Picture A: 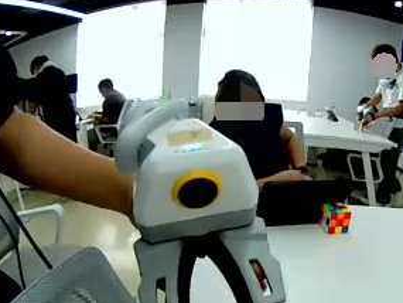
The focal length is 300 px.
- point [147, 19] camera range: 4.78m.
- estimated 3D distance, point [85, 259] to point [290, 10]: 4.87m.
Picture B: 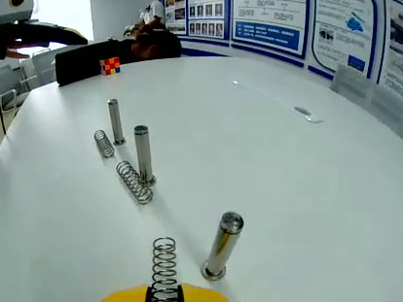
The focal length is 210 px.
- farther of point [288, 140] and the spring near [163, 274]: Point [288, 140].
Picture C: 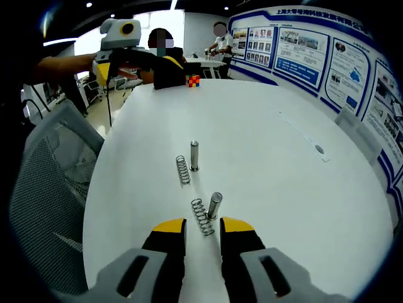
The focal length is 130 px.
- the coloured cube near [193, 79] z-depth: 0.55m.
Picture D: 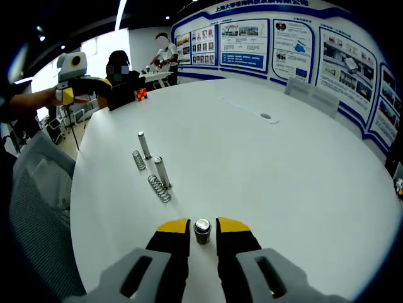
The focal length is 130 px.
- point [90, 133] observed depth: 0.37m.
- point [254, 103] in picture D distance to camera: 0.51m.
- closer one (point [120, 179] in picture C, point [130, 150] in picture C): Point [120, 179] in picture C.
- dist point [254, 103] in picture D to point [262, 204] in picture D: 0.47m.
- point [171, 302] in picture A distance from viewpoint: 0.16m.
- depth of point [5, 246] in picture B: 0.10m.
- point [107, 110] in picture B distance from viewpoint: 0.34m.
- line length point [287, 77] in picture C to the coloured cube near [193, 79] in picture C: 2.36m.
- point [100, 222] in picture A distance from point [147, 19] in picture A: 3.64m.
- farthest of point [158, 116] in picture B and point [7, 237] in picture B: Point [158, 116] in picture B.
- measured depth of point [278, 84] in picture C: 2.12m.
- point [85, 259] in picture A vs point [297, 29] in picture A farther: Point [297, 29] in picture A.
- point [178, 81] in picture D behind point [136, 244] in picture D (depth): 3.97m.
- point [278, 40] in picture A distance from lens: 4.42m.
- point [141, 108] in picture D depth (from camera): 0.49m.
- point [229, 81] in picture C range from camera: 0.72m.
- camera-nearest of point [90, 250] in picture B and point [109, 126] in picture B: Point [90, 250] in picture B.
